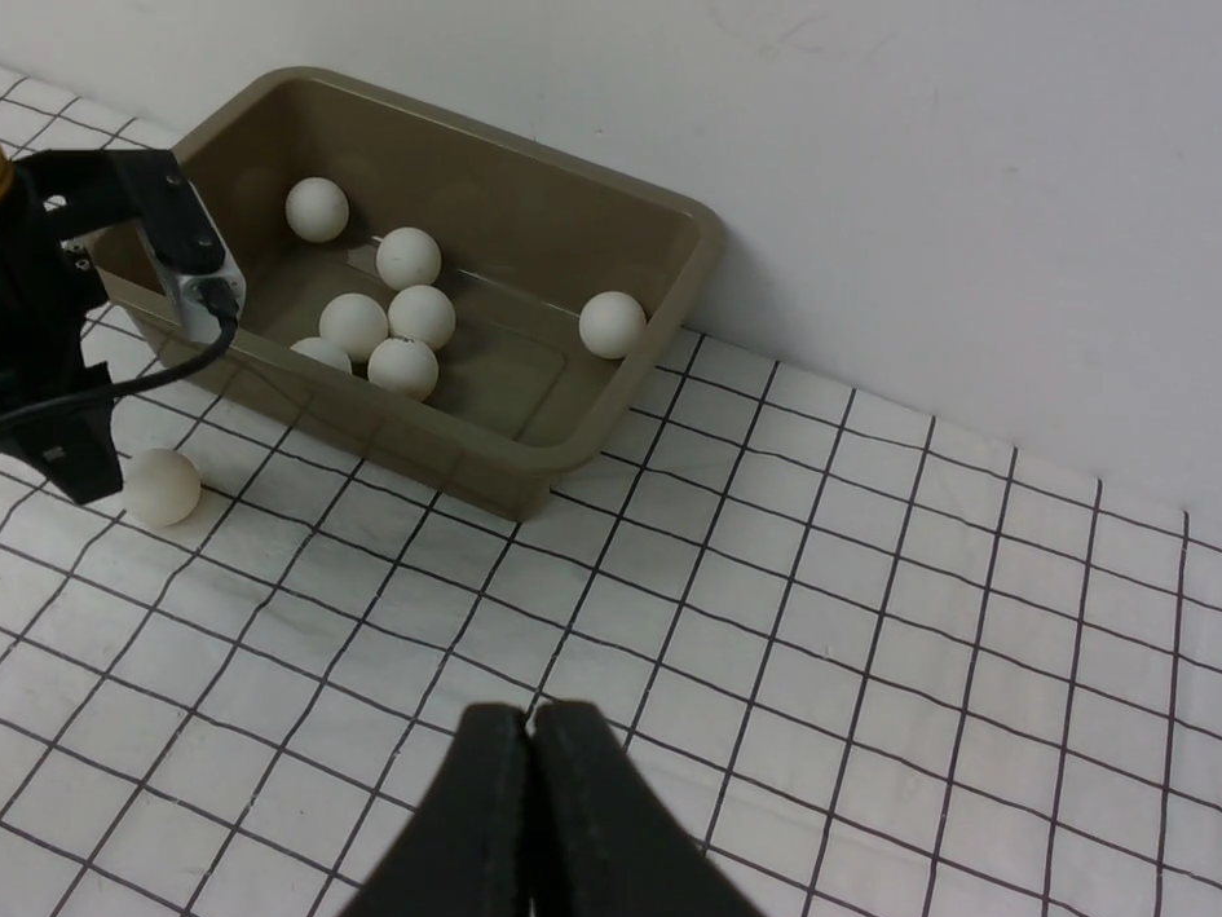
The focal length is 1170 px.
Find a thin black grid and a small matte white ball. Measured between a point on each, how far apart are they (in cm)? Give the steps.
Thin black grid: at (486, 525), depth: about 62.7 cm
Small matte white ball: at (613, 314), depth: about 68.4 cm
Difference across the image: about 14.2 cm
Depth difference = 68.4 - 62.7 = 5.7 cm
Distance = sqrt(difference across the image^2 + depth difference^2) = sqrt(14.2^2 + 5.7^2) = 15.3 cm
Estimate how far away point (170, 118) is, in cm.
82.8
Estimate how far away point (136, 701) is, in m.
0.553
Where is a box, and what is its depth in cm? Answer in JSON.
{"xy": [555, 230], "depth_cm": 70.4}
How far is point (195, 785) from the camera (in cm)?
52.9
